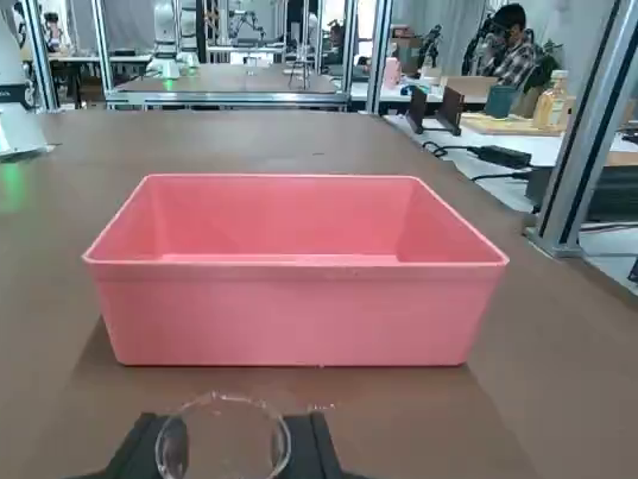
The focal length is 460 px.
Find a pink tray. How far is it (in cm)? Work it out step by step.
Pixel: (216, 268)
Edge pixels: (89, 269), (503, 271)
Size in pixels = sqrt((503 - 89)^2 + (271 - 269)^2) = 414 px
Physical size: about 30.3 cm
Depth = focal length * physical size / size in pixels = 460 * 30.3 / 414 = 33.7 cm
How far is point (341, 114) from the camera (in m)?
1.613
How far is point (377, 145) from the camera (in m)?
1.171
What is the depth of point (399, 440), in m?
0.321
